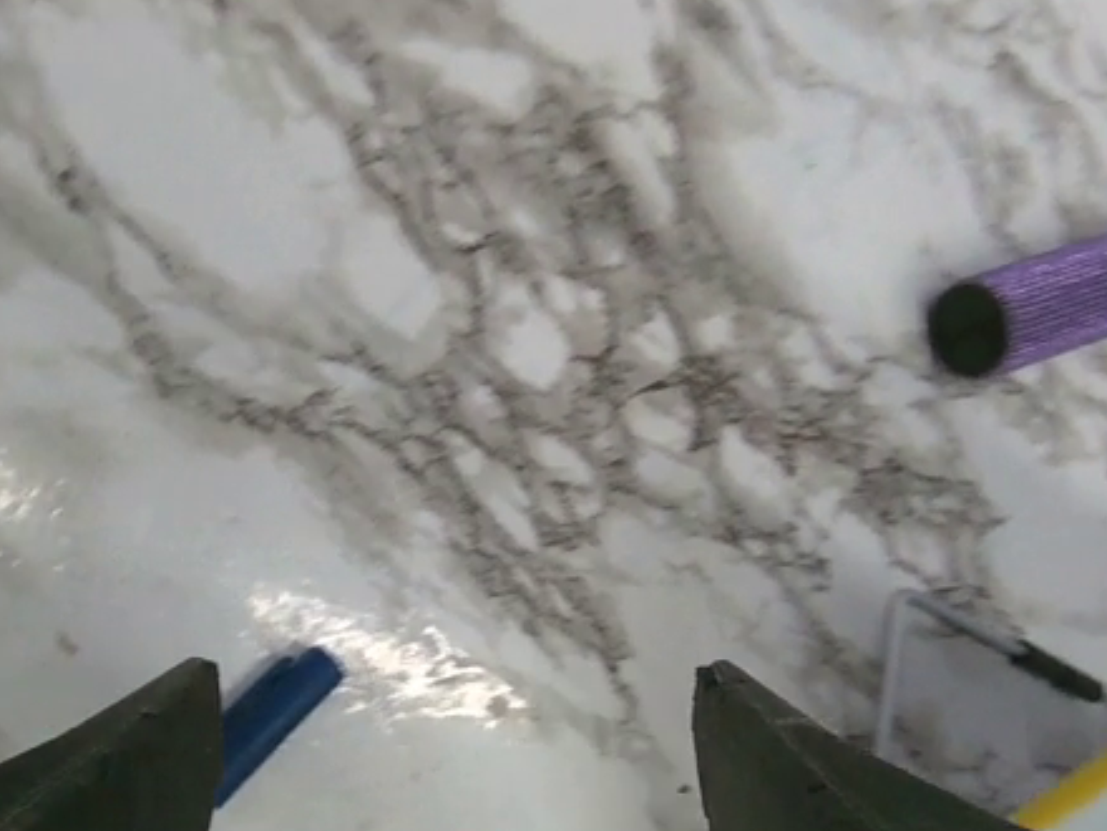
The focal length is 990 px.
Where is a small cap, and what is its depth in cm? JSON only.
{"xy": [275, 706], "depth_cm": 22.4}
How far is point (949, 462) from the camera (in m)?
0.367
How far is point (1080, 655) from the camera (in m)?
0.417
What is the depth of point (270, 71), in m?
0.230
